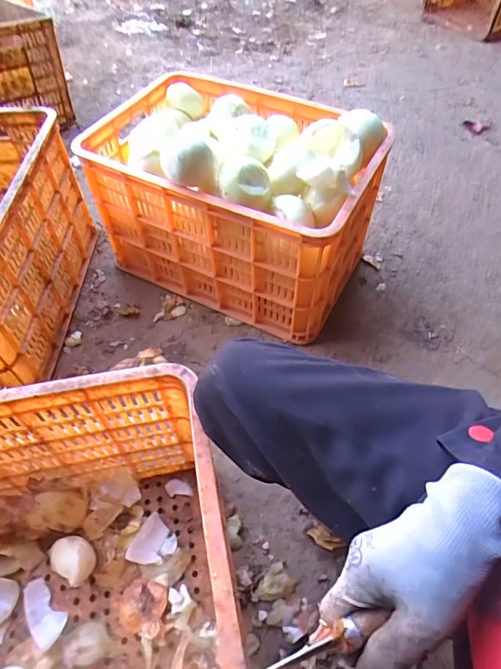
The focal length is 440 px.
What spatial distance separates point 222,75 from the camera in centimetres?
164.2

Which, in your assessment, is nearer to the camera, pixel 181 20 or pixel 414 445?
pixel 414 445

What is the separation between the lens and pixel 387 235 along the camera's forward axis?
1078 mm

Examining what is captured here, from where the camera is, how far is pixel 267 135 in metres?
0.75

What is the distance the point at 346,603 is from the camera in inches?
10.61

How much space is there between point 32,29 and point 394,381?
4.364ft

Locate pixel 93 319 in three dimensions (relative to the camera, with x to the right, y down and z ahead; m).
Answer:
(-0.337, -0.032, 0.938)

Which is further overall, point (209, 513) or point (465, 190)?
point (465, 190)

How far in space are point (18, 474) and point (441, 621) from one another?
0.59 metres

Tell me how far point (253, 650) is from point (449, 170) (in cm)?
121.4

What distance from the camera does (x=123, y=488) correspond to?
0.68m

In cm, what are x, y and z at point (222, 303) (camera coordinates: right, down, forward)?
(-6.0, -6.5, 92.9)

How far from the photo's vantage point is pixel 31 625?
1.968 feet

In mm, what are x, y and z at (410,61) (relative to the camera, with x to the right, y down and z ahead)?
(529, -903, 1447)

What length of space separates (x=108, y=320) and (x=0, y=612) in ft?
1.76

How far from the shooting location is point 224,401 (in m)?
0.42

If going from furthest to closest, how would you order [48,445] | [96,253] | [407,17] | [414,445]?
[407,17]
[96,253]
[48,445]
[414,445]

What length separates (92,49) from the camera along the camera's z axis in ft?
5.79

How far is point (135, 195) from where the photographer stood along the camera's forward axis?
31.06 inches

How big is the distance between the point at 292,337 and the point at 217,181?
1.115 feet

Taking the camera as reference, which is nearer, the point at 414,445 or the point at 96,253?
the point at 414,445

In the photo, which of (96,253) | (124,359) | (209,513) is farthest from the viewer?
(96,253)

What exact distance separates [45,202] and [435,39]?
1.44 m
